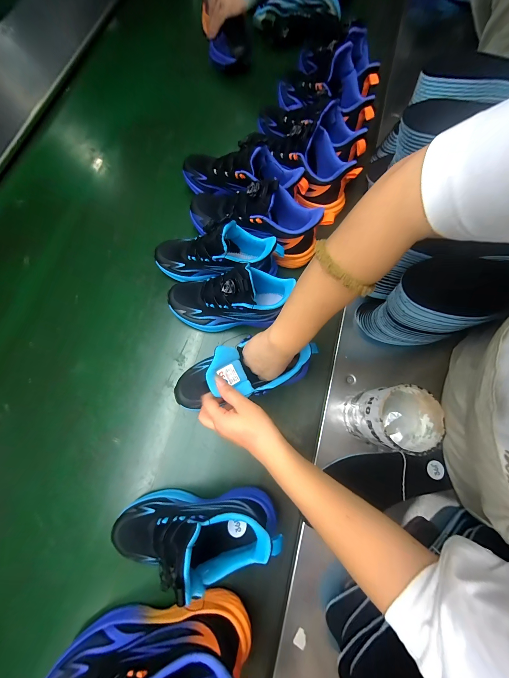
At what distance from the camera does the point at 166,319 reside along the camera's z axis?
1.548 feet

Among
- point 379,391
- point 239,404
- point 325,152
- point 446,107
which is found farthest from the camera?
point 325,152

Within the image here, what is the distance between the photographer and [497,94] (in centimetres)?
38.7

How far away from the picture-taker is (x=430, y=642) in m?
0.19

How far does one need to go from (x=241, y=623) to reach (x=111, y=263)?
625mm

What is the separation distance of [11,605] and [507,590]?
1.952 feet

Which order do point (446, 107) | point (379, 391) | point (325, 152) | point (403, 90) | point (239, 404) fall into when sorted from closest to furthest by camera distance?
point (239, 404)
point (379, 391)
point (446, 107)
point (325, 152)
point (403, 90)

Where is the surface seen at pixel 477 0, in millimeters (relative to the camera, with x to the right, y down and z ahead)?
(580, -881, 642)

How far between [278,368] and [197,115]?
1.02 m

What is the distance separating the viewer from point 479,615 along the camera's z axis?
178 mm

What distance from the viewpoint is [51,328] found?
47.1cm

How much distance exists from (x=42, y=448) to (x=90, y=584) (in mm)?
219

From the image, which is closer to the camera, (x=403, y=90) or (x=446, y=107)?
(x=446, y=107)

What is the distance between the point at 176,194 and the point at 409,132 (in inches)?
18.29

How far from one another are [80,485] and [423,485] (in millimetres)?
548

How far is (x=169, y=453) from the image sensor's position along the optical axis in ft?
1.36

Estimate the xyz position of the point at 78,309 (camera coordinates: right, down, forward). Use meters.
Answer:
(-0.342, -0.057, 0.481)

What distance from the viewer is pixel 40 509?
0.39 meters

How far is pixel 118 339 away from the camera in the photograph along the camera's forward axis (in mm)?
466

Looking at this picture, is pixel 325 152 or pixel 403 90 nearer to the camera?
pixel 325 152

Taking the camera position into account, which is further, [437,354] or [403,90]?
[403,90]

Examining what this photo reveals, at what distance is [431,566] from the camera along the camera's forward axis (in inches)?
8.78

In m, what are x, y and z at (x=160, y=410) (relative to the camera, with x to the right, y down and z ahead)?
(-0.164, 0.126, 0.433)
